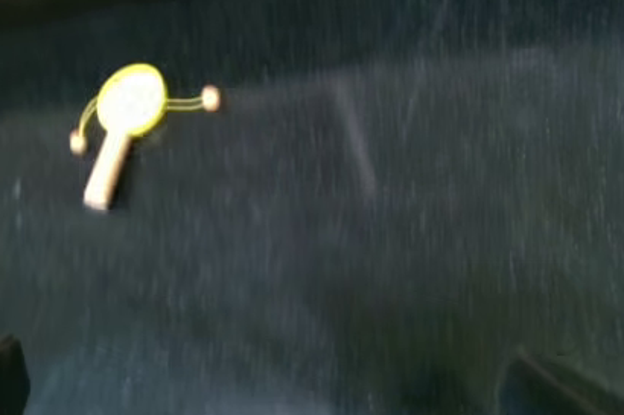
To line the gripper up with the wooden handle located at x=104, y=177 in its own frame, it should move 4.1 inches left and 2.6 inches down.
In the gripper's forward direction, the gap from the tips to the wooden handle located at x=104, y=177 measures 8.3 inches.
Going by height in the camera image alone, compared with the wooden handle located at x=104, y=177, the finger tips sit lower.
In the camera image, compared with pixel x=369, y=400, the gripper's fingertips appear higher.
